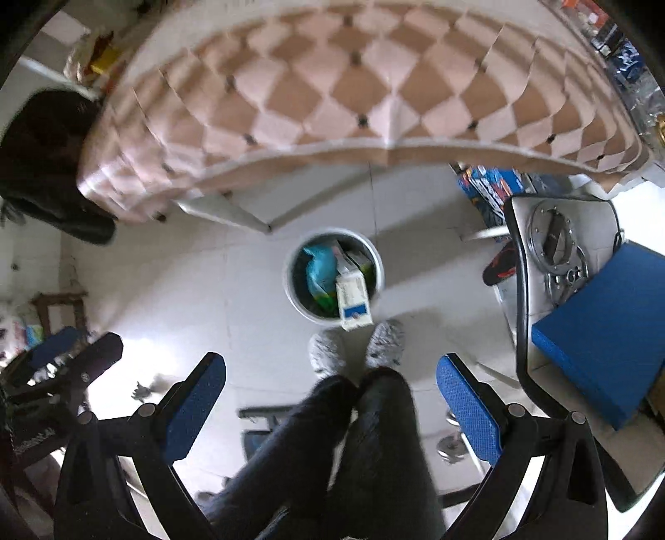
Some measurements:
Q: distance camera the teal bag seen at x=320, y=266
A rough figure will do.
A: 646 millimetres.
Q: Pixel x=448, y=256: how much farther than pixel x=525, y=365? A rough figure will do.
A: 432 millimetres.
Q: Which is closer: pixel x=150, y=369, pixel x=453, y=131?
A: Pixel x=453, y=131.
Q: Tell me the distance between the camera and pixel x=519, y=121. A rough figure will do.
A: 172 millimetres.
Q: What distance separates pixel x=136, y=286 from the camera? A rough figure will do.
A: 1044 millimetres.
Q: need distance the teal bag seen at x=320, y=266 to pixel x=448, y=256
A rough figure will do.
A: 488 millimetres.
